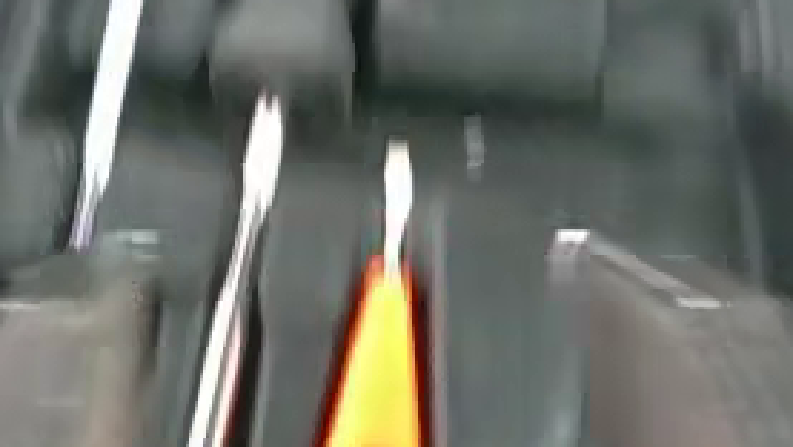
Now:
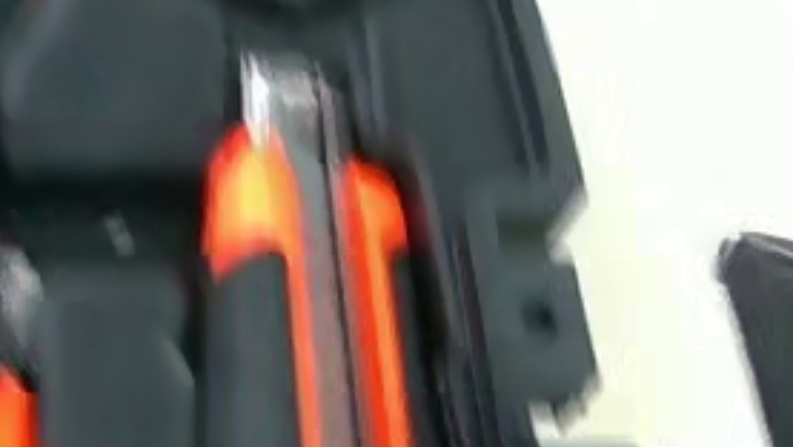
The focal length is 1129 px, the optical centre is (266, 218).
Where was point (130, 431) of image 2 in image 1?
[514, 347]
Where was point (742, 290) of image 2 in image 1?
on the gripper
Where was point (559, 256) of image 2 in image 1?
out of view
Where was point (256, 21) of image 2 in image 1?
out of view
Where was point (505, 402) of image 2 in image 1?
out of view
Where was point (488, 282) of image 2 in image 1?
out of view
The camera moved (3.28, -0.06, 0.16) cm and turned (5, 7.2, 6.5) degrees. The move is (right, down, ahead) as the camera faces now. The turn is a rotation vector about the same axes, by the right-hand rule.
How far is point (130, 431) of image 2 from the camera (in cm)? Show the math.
Same point in image 1: (514, 347)
Lens distortion: small
With the camera's turn undone = (514, 347) rotated by (-5, -7.2, -6.5) degrees = (389, 423)
Parallax in x = 389 − 130 = 259 px
Pixels from centre = 389 − 266 = 123 px
Depth = (focal length × move right − pixels from centre × move ahead) ÷ parallax = (1129 × 3.28 − 123 × 0.16) ÷ 259 = (3703.12 − 19.68) ÷ 259 = 3683.44 ÷ 259 = 14.2 cm
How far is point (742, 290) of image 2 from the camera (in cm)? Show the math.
Same point in image 1: it moves with the camera, so can't triangulate
Depth by eye ≈ 10.2 cm
